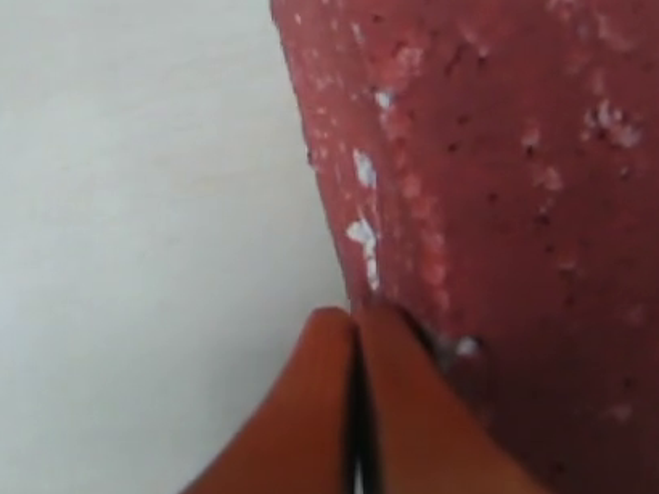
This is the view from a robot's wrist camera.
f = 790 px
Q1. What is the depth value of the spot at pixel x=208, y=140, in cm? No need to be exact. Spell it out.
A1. eighteen centimetres

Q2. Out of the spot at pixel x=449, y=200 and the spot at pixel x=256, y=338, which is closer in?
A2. the spot at pixel x=449, y=200

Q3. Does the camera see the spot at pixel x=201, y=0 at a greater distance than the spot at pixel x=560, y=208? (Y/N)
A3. Y

